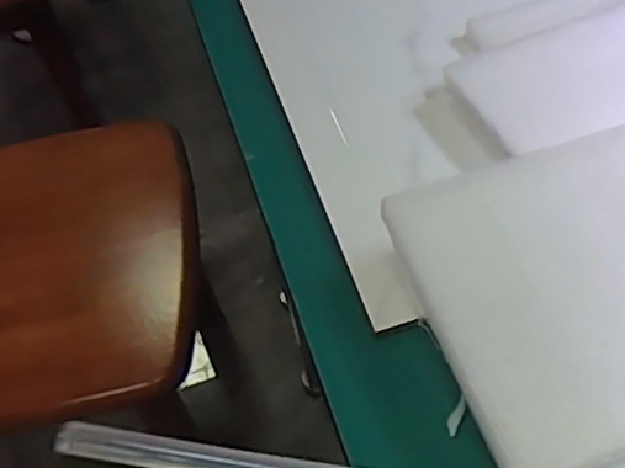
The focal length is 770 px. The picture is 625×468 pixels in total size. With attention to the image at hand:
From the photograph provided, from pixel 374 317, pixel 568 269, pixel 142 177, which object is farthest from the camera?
pixel 142 177

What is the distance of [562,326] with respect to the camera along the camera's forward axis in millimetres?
399

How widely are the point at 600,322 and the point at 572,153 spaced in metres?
0.120

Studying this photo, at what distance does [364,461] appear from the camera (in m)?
0.433

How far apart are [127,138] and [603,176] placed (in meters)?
0.794

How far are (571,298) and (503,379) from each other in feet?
0.203

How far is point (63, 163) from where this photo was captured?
112.0 cm

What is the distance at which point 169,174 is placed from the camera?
3.579 ft

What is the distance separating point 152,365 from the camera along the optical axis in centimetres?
87.4

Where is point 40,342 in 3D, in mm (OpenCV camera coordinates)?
(-298, 123, 930)

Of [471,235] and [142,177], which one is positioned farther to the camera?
[142,177]

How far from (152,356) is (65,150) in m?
0.385

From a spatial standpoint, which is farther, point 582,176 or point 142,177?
point 142,177

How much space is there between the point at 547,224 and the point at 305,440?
0.980 m

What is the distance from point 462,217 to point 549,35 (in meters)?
0.228

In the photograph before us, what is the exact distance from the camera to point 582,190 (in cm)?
44.5

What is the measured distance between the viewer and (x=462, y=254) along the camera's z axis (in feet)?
1.419

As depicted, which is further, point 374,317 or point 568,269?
point 374,317

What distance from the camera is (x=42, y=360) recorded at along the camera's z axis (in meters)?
0.913

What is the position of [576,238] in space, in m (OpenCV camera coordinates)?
(0.154, 0.002, 0.427)

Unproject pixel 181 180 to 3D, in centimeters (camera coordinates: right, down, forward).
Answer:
(-17.0, -7.3, 108.8)

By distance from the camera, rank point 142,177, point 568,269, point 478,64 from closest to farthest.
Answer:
point 568,269, point 478,64, point 142,177

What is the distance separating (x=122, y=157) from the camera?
43.27 inches
